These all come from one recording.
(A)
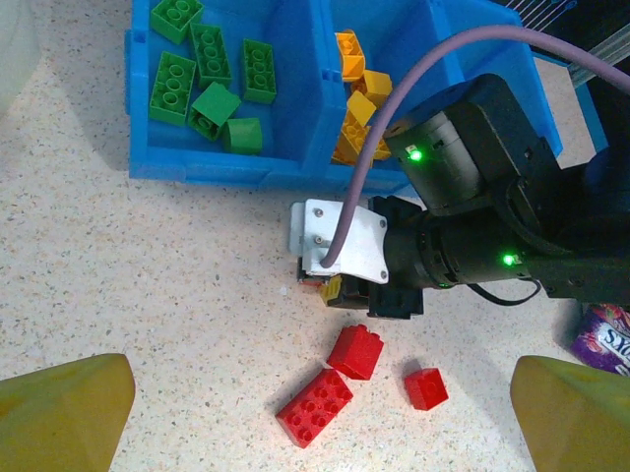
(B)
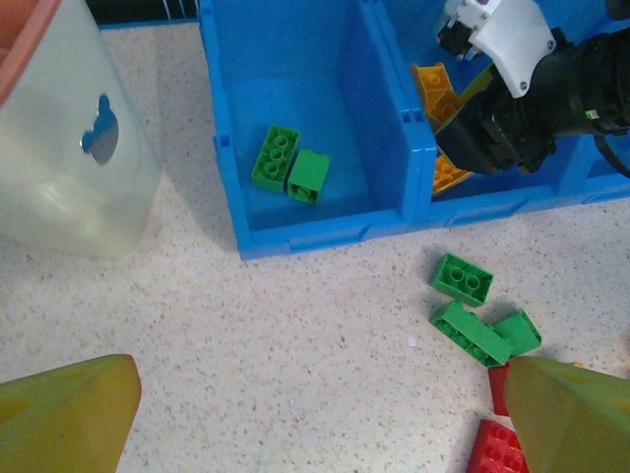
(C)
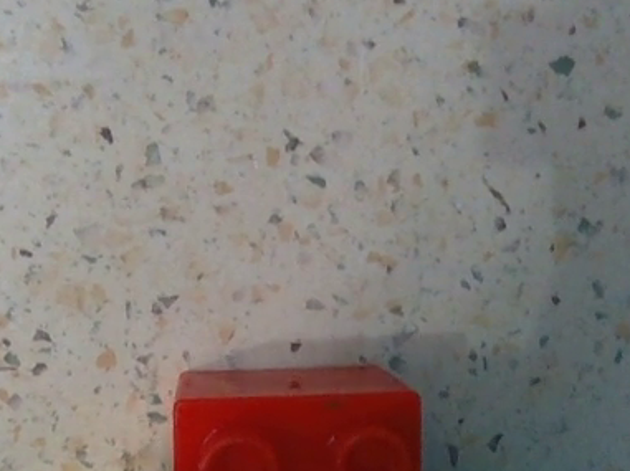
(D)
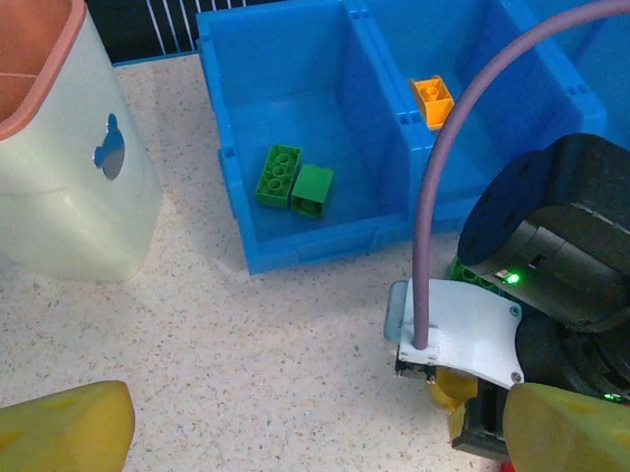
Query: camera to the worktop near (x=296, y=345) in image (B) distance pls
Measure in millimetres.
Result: 340 mm or so.
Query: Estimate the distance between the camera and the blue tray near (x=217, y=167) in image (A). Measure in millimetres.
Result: Around 317 mm.
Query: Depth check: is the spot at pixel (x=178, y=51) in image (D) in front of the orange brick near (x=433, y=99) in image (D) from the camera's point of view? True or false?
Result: False
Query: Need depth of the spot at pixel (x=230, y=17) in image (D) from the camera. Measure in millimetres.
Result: 418 mm from the camera.
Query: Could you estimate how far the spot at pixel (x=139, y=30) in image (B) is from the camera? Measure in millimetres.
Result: The depth is 462 mm.
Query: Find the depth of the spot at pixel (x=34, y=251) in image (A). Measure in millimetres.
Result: It's roughly 290 mm from the lens.
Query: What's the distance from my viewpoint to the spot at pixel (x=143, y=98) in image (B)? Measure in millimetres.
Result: Estimated at 424 mm.
